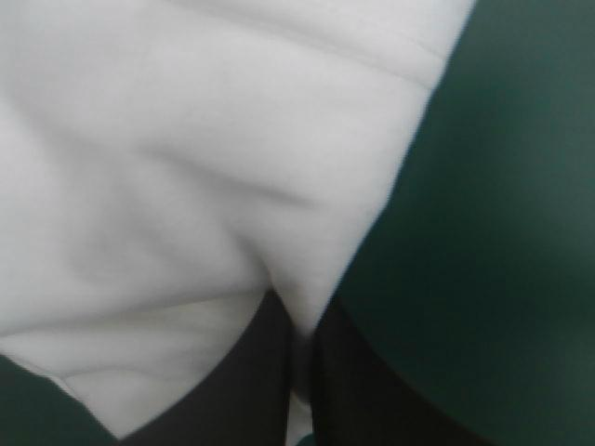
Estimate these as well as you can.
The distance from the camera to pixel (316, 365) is 9.6 centimeters.
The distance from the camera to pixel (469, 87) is 10.3 centimeters.
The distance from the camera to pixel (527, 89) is 9.9 centimeters.
